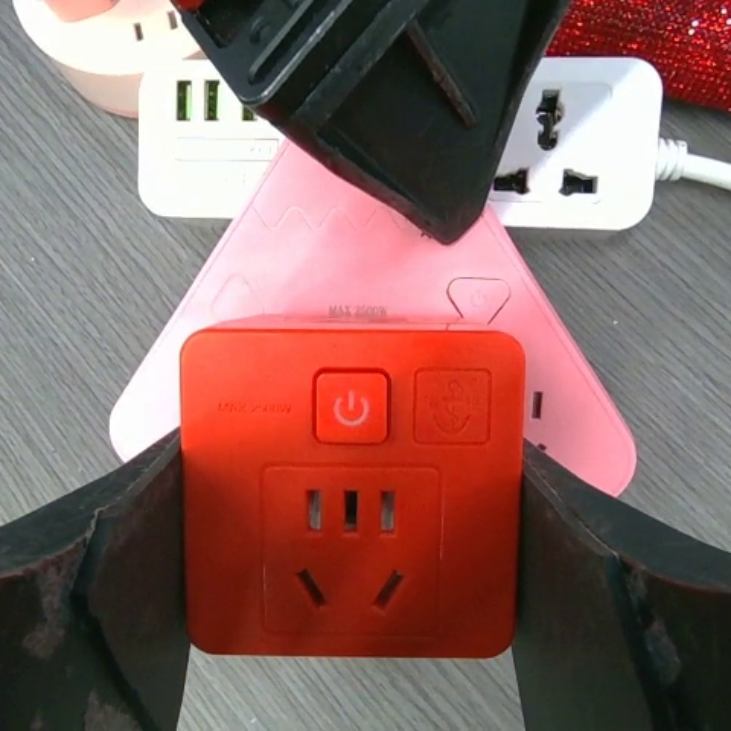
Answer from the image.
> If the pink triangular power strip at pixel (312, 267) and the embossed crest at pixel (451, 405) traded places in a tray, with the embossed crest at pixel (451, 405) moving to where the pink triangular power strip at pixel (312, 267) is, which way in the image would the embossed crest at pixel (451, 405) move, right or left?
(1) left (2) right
1
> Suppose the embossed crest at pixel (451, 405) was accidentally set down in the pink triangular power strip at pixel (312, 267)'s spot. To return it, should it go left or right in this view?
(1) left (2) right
2
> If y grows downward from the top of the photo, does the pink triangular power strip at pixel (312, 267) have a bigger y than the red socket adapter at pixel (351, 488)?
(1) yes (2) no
2
